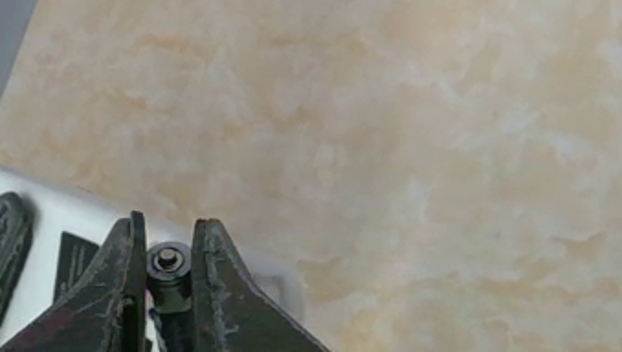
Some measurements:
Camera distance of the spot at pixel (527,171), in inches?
18.8 inches
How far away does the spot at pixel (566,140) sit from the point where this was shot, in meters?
0.475 meters
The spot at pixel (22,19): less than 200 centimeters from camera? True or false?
True
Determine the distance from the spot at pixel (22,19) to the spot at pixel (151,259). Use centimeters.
65.4 centimeters
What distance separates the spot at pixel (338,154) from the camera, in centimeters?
52.3 centimeters
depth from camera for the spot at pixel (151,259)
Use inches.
5.0 inches
